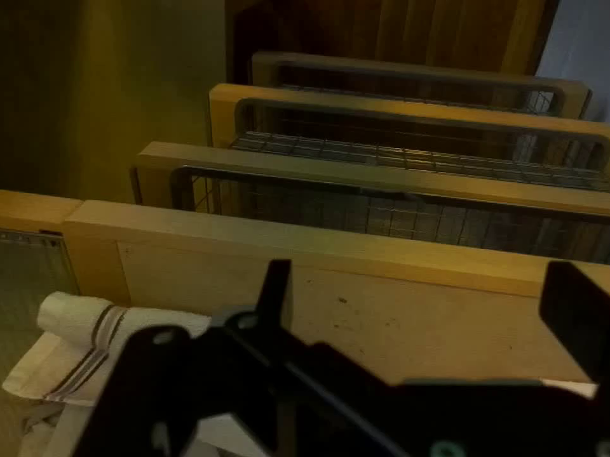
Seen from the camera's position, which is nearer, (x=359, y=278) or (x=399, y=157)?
(x=359, y=278)

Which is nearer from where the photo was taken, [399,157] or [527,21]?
[399,157]

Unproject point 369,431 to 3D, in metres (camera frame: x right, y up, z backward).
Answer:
(0.010, -0.032, -0.073)

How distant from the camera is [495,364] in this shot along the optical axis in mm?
378

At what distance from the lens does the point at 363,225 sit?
0.480 m

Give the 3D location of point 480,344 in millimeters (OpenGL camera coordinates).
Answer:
(142, -94, -370)

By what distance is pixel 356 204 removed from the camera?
0.465 m

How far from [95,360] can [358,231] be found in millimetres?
283

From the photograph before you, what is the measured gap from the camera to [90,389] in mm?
448

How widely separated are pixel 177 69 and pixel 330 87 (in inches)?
10.88

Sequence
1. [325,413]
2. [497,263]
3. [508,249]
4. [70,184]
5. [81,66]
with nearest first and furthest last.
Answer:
[325,413], [497,263], [508,249], [81,66], [70,184]

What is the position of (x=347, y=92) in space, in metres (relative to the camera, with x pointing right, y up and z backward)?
(0.078, 0.245, -0.840)

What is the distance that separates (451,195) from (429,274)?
122mm

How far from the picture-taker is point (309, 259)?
35.1cm

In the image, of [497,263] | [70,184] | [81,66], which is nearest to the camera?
[497,263]

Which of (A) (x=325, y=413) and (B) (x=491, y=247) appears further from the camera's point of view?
(B) (x=491, y=247)

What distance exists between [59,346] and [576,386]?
0.441 metres

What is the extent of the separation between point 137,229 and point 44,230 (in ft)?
0.309

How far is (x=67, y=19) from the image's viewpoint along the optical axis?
0.839 meters

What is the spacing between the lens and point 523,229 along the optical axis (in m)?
0.444

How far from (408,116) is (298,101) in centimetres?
15.0

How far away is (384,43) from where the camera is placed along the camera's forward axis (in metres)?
1.122

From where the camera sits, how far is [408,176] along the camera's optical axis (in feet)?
1.497
